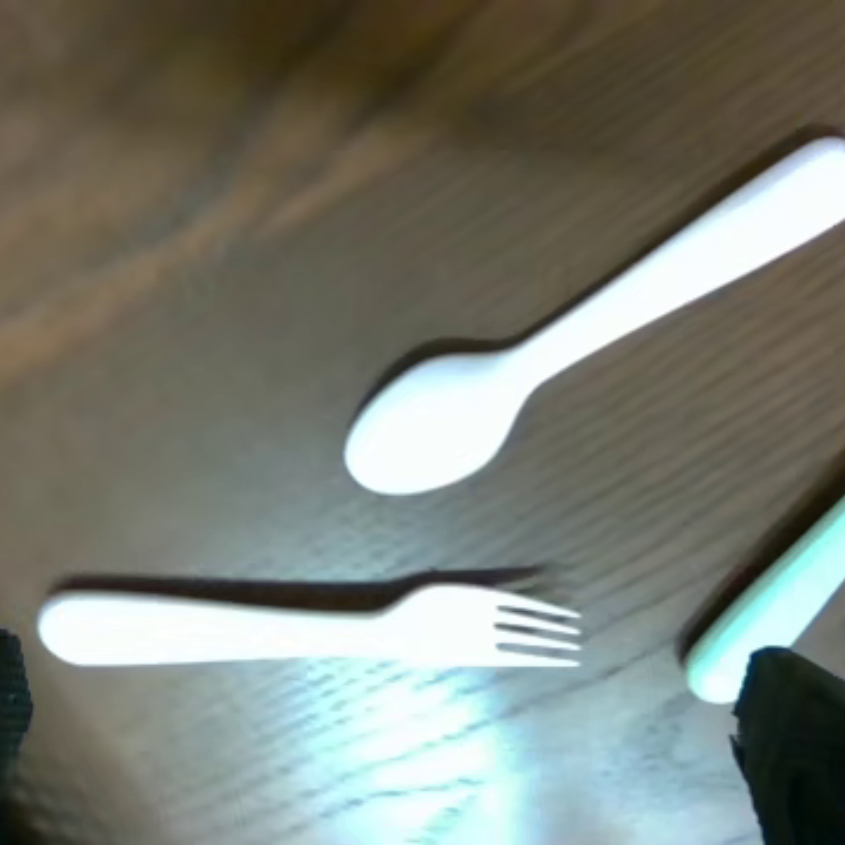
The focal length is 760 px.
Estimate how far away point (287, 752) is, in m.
0.243
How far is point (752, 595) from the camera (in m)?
0.222
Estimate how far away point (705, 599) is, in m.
0.226
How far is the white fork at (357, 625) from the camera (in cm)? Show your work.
Physical size: about 16.3 cm
Edge pixels: (38, 625), (569, 625)
Apparent size = 569 - 38 = 531 px
Distance from the camera = focal length * physical size / apparent size = 760 * 16.3 / 531 = 23.3 cm
